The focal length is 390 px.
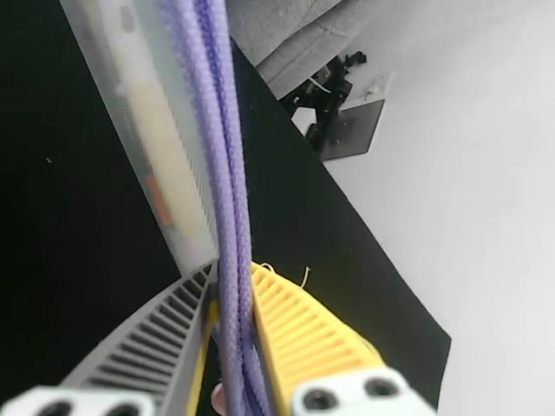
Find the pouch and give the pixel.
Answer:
(173, 155)

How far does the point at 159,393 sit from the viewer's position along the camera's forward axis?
0.084 meters
